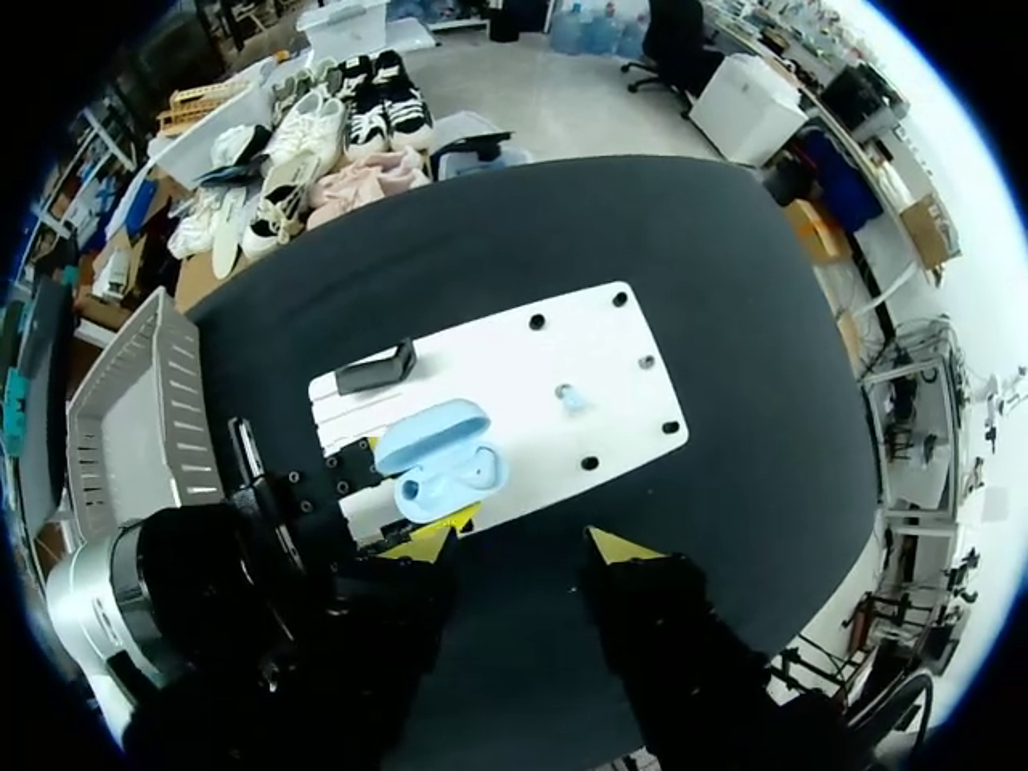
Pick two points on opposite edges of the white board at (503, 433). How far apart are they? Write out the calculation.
Physical span ≈ 15.9 cm
Endpoints: (463, 324), (532, 511)
Span in the image = sqrt((532 - 463)^2 + (511 - 324)^2) = 199 px
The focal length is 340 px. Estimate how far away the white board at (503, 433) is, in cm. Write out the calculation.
Distance from the camera = focal length * physical span / span in the image = 340 * 15.9 / 199 = 27.2 cm
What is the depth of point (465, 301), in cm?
28.0
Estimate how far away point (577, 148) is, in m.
1.25
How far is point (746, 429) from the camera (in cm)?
29.7
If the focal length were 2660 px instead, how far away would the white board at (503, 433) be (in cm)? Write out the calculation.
Distance from the camera = focal length * physical span / span in the image = 2660 * 15.9 / 199 = 212.5 cm
